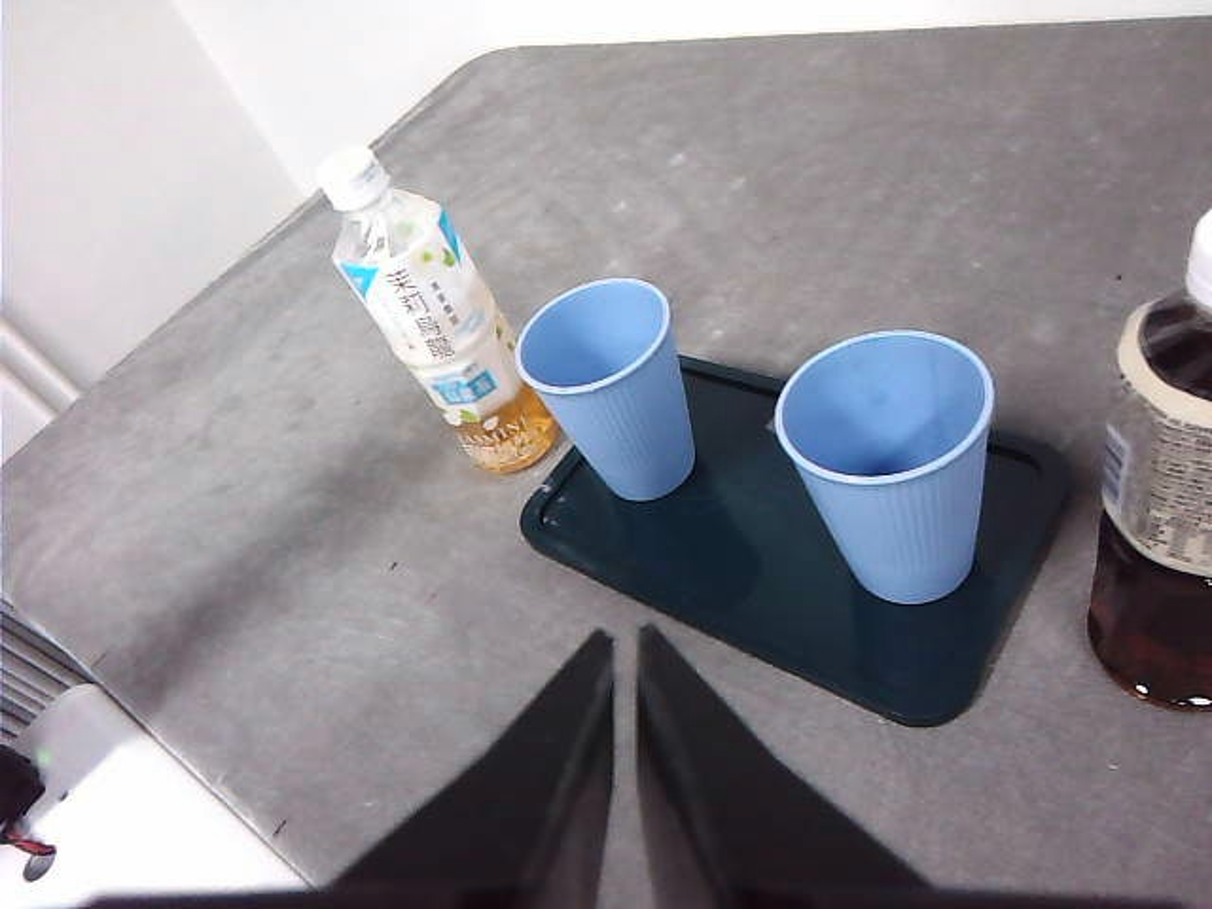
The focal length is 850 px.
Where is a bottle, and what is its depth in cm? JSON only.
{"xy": [402, 256], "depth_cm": 42.3}
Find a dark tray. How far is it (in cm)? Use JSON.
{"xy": [733, 553], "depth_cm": 44.4}
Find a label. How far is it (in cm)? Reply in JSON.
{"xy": [1159, 427], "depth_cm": 23.6}
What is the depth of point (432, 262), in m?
0.432
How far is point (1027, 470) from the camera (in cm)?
42.1
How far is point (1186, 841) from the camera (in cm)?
30.5
